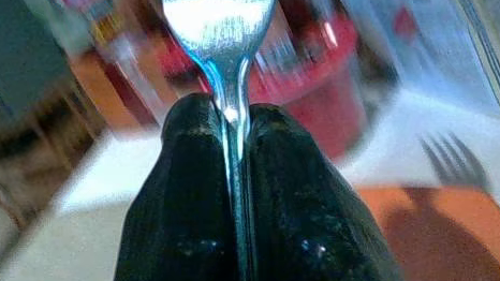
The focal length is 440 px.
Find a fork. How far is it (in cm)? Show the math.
Pixel: (457, 166)
Opposite edges: (437, 174), (474, 155)
Apparent size = sqrt((474 - 437)^2 + (174 - 155)^2) = 42 px
Real size ≈ 2.6 cm
Depth = focal length * real size / apparent size = 440 * 2.6 / 42 = 27.2 cm
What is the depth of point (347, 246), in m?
0.06
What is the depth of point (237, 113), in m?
0.09
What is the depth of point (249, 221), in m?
0.07
